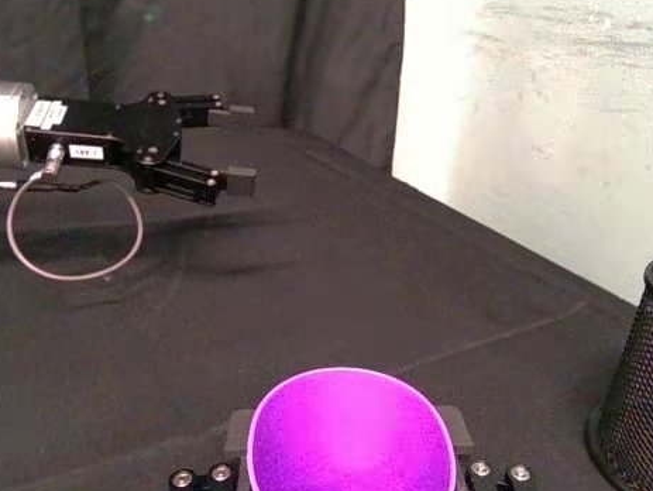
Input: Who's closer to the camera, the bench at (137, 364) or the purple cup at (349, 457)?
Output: The purple cup.
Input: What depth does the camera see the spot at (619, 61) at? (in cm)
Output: 69.9 centimetres.
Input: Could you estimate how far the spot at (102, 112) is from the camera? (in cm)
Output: 37.1 centimetres.
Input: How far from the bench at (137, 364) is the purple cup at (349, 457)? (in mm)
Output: 195 millimetres.
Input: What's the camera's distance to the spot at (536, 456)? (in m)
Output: 0.280 metres.
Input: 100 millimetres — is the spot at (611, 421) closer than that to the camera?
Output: No.
